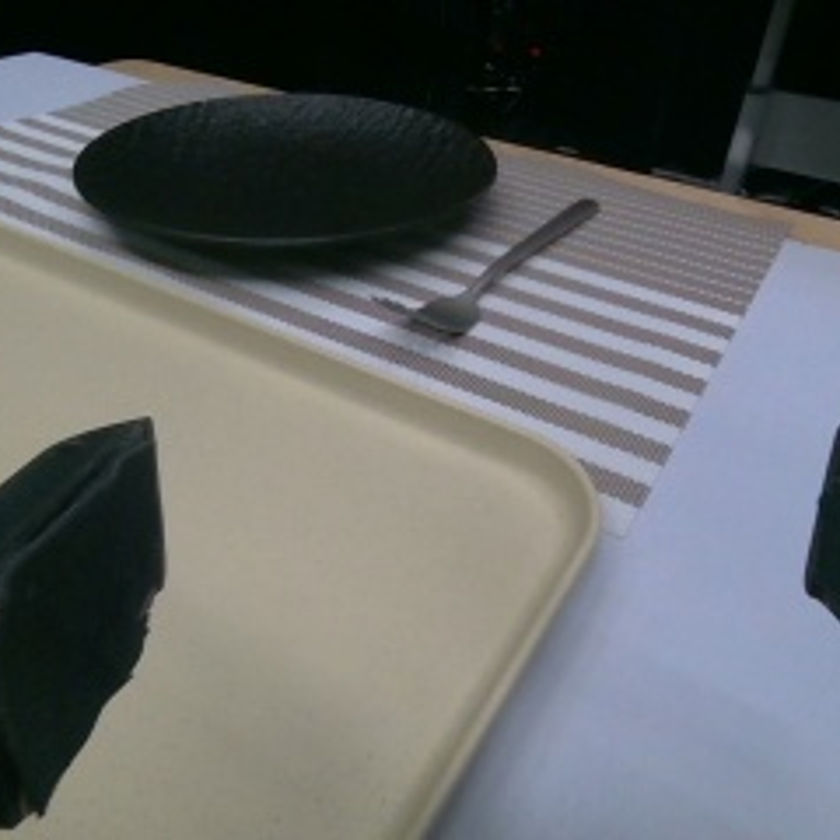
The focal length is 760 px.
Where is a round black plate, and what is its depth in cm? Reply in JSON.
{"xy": [292, 166], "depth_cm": 41.1}
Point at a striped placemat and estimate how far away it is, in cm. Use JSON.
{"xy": [586, 358], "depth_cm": 29.0}
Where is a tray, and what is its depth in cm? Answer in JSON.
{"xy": [386, 523], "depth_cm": 21.5}
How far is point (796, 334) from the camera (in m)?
0.309
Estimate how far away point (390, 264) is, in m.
0.343
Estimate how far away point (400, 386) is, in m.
0.247
